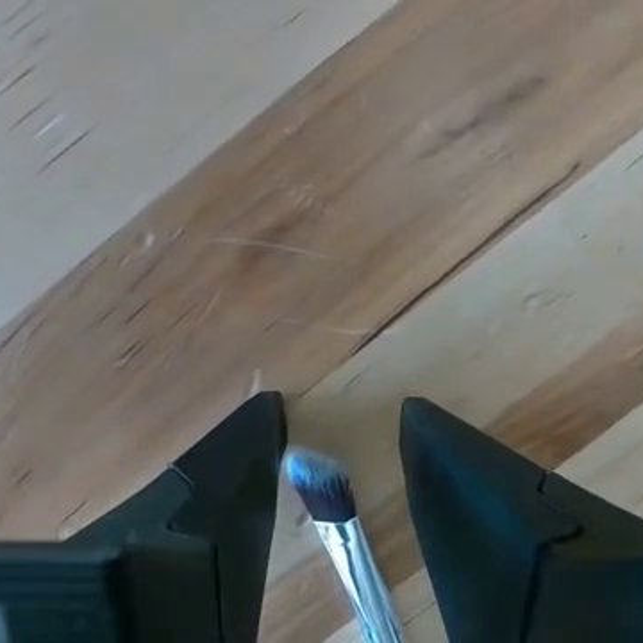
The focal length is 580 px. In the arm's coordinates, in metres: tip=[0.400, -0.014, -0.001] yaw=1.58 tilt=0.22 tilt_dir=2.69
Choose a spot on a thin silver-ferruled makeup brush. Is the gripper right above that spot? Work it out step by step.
Thin silver-ferruled makeup brush: at (313, 472)
Where the gripper would land: (348, 428)
Error right in the image ≈ -0.008 m
Error up in the image ≈ -0.006 m
Image right, in the arm's axes = (cos(yaw), sin(yaw)) = (cos(1.58), sin(1.58)) = (-0.009, 1.000)
Image up, in the arm's axes = (-sin(yaw), cos(yaw)) = (-1.000, -0.009)
Move = error right × image right + error up × image up = -0.008 × (-0.009, 1.000) + (-0.006) × (-1.000, -0.009) = (0.006, -0.008) m
New position = tip + move = (0.400, -0.014) + (0.006, -0.008) = (0.406, -0.022) m
Length of the move = √(0.006² + (-0.008)²) = 0.010 m
Lined up (within 0.02 m)? 0.010 < 0.02, so yes
